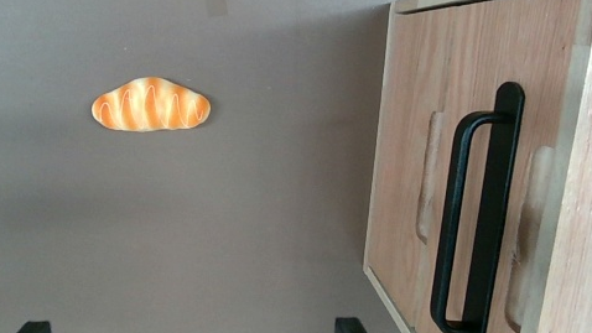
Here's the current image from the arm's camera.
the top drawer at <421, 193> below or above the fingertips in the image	above
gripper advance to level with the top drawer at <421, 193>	11.4 in
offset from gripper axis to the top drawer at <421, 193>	7.9 in to the right; 1.5 in down
